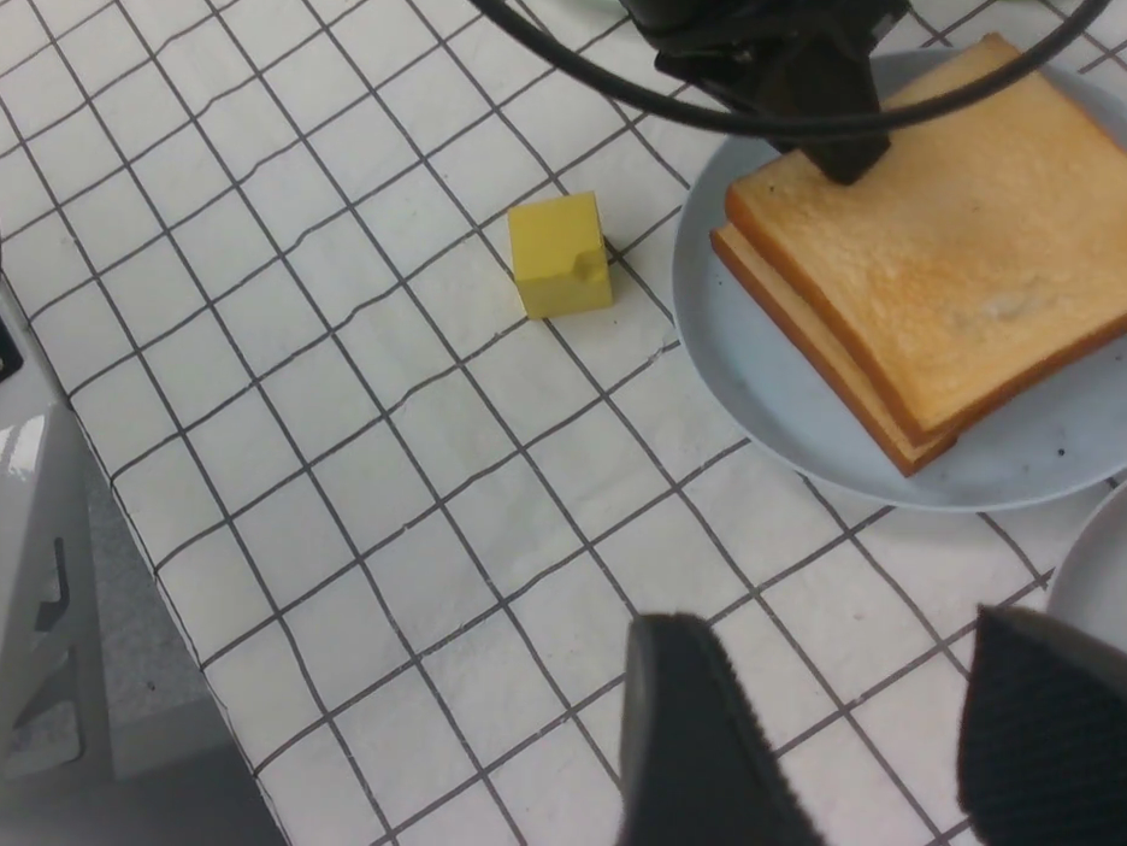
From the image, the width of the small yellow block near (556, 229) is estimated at 4 cm.
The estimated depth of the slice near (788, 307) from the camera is 41 cm.
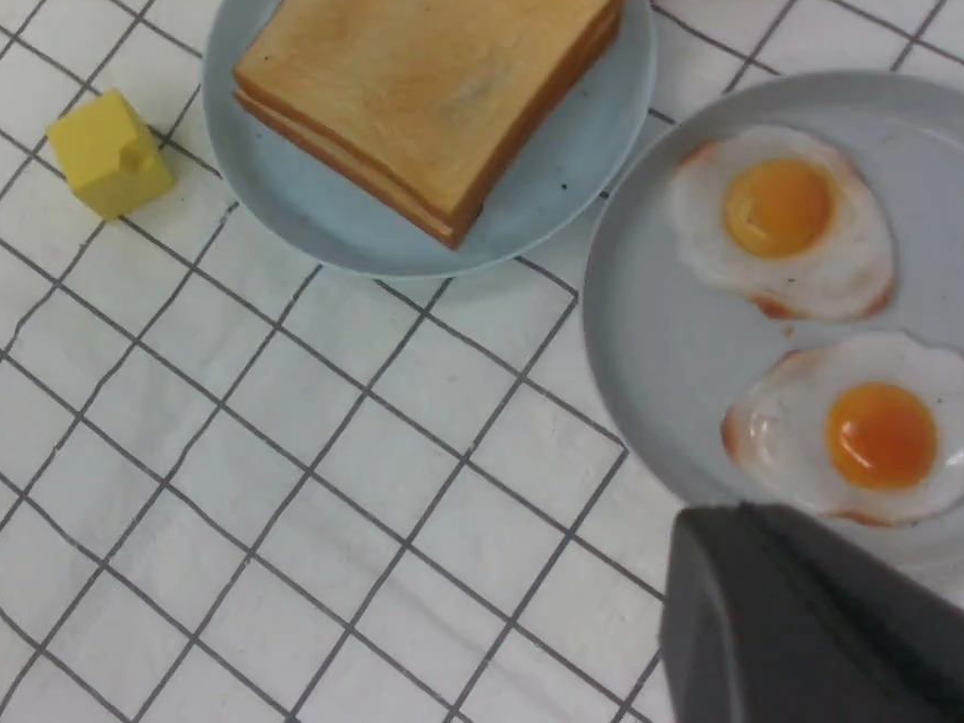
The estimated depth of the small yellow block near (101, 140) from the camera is 42 cm.
